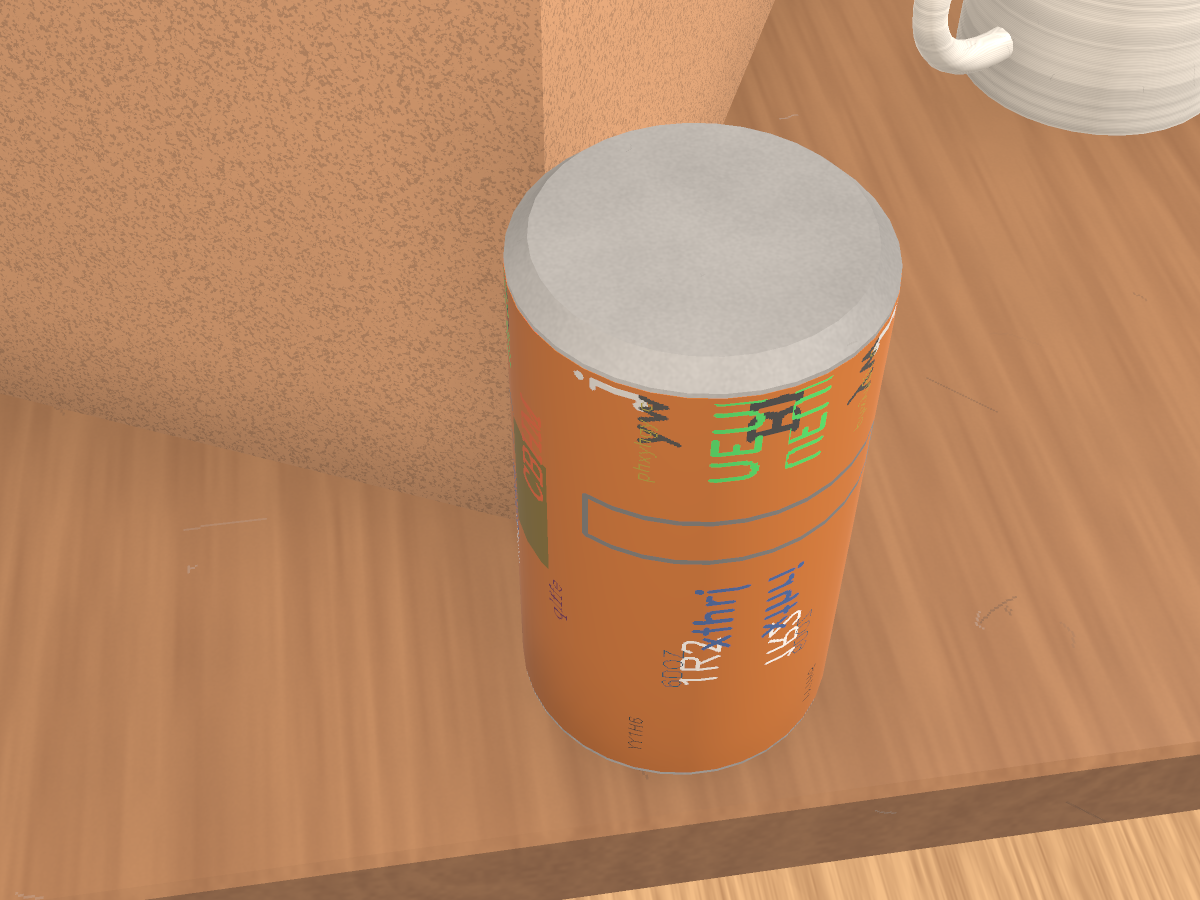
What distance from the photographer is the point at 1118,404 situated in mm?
403

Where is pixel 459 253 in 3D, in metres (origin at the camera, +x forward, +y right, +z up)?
(0.318, -0.028, 0.039)

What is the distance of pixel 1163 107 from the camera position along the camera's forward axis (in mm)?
471

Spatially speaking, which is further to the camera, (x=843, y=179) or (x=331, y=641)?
(x=331, y=641)

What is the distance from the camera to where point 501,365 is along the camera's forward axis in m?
0.339

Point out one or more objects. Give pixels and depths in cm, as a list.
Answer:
- can (690,432): 24.9 cm

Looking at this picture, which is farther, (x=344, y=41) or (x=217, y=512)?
(x=217, y=512)

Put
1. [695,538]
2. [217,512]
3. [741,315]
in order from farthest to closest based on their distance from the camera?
[217,512], [695,538], [741,315]

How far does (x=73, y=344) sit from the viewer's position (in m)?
0.379

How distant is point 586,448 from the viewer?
26.1 cm

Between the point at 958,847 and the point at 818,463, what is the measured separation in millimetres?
864

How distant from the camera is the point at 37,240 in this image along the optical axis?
0.355 m

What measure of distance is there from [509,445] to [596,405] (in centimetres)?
10.8

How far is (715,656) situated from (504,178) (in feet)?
0.321

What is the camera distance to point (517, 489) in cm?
29.8

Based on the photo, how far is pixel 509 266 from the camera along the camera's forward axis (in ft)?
0.854

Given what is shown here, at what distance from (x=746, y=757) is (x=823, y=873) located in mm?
761

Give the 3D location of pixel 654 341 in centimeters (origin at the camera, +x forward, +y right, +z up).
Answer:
(24.4, 0.8, 1.7)
